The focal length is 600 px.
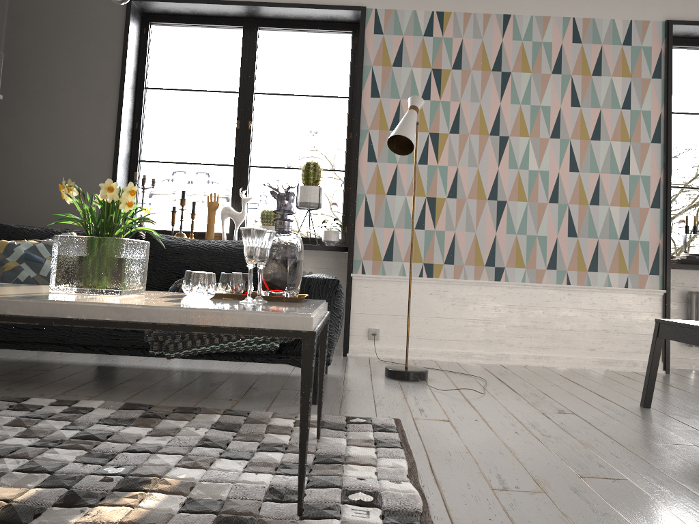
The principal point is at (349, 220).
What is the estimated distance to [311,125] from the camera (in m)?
36.0

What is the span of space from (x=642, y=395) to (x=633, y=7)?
300 centimetres

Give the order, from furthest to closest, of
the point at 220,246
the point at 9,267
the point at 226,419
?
the point at 220,246 → the point at 9,267 → the point at 226,419

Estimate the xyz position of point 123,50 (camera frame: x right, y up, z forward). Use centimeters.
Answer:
(-172, 130, 459)

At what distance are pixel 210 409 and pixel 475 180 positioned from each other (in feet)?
8.96

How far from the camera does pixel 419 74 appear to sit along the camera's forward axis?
457 centimetres

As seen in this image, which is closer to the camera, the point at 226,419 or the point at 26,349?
the point at 226,419

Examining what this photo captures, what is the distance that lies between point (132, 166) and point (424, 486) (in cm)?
374

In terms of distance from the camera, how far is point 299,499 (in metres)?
1.47

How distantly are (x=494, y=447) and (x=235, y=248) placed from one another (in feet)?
5.86

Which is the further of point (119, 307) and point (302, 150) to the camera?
point (302, 150)

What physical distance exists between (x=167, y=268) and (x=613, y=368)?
3.18m

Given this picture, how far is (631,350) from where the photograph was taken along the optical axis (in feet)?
14.4

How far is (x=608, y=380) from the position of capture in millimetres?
3896

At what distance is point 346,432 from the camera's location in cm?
231

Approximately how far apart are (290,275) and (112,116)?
3.16m

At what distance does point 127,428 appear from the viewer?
85.4 inches

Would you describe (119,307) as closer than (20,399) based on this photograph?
Yes

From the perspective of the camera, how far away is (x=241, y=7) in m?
4.62

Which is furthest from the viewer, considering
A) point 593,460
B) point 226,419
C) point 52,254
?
point 226,419

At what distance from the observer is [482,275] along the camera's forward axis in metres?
4.44

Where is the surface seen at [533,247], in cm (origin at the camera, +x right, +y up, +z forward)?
(136, -20, 445)

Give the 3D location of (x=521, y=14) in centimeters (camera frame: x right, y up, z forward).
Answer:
(131, 157, 460)
